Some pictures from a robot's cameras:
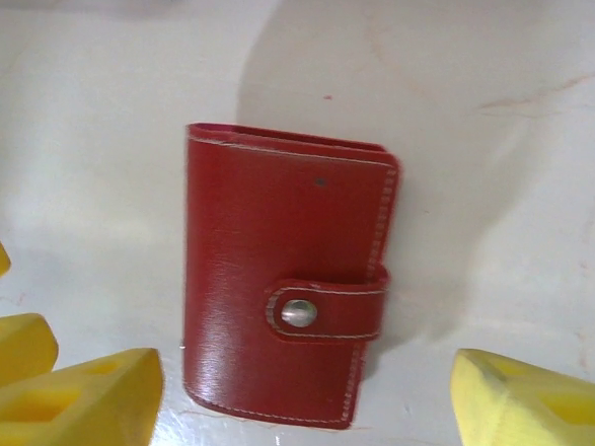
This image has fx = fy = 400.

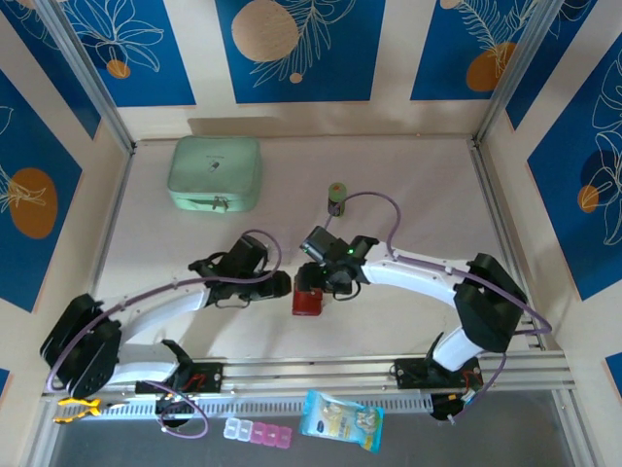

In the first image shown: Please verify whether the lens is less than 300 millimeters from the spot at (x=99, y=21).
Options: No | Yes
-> Yes
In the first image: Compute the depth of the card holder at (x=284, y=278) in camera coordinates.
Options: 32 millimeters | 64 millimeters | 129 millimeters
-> 129 millimeters
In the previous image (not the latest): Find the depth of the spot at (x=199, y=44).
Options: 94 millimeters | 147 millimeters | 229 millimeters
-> 147 millimeters
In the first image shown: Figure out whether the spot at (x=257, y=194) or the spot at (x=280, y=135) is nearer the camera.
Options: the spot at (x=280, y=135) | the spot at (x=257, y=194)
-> the spot at (x=257, y=194)
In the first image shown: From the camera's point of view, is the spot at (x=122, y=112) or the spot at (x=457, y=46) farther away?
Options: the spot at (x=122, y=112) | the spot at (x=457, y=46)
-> the spot at (x=122, y=112)
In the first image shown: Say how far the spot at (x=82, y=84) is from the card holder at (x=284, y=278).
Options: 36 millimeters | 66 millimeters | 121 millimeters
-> 121 millimeters
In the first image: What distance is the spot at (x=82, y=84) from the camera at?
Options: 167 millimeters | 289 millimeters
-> 167 millimeters
